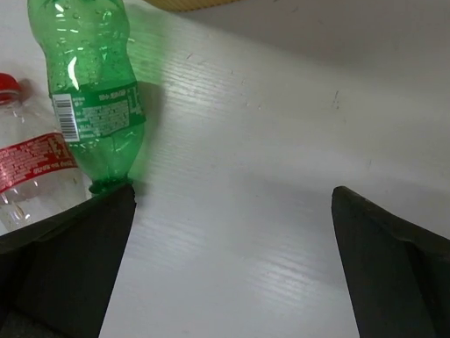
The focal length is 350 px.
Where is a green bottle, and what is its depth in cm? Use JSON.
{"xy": [80, 26], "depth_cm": 21.3}
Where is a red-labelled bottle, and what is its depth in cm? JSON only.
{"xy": [32, 178], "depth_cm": 23.4}
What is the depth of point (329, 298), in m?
0.271
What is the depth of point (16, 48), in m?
0.281
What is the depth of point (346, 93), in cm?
25.6
